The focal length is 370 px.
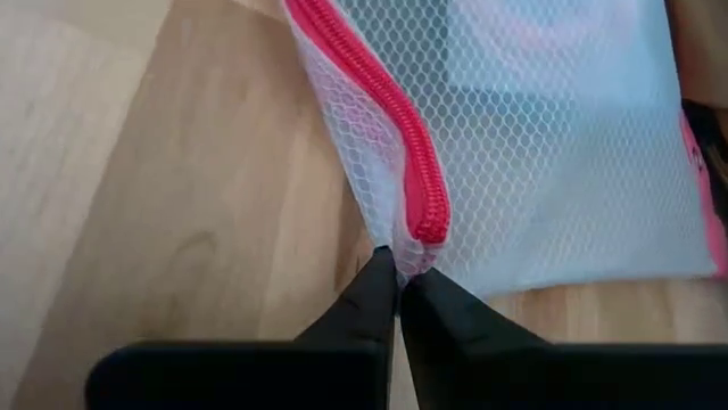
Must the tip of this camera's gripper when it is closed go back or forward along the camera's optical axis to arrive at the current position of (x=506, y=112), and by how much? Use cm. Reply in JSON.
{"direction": "forward", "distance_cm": 3.5}

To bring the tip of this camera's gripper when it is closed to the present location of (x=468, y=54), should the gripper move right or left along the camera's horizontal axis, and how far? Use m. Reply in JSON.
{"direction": "right", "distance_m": 0.031}

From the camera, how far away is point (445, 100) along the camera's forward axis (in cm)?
13.7

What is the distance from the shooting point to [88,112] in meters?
0.088

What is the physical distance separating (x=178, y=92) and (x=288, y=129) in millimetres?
31

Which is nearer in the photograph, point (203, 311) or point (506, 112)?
point (203, 311)

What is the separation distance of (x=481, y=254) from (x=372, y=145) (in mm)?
55

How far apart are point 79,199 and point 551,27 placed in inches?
7.08

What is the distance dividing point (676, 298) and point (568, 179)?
0.086 meters

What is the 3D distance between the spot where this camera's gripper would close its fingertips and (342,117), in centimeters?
4.8

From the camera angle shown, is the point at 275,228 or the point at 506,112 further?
the point at 506,112

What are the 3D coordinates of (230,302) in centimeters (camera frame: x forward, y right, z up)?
(9.3, -3.3, -2.5)

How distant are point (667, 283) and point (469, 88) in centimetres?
13.4

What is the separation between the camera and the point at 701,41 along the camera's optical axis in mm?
195

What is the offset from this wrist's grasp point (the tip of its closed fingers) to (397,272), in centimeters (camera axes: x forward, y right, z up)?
(-1.9, -0.2, 0.2)

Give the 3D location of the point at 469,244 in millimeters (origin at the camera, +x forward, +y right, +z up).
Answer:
(128, 37, -14)

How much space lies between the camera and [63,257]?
0.080 metres

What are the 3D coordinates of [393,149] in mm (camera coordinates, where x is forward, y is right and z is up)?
(115, 10, 17)

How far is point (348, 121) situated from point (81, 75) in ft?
0.229

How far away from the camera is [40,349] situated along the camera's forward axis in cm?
7.6

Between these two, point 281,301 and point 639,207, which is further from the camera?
point 639,207

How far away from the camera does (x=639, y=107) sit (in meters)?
0.169

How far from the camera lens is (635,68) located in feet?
0.564

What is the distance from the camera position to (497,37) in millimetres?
148

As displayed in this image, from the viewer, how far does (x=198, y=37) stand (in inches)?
4.17
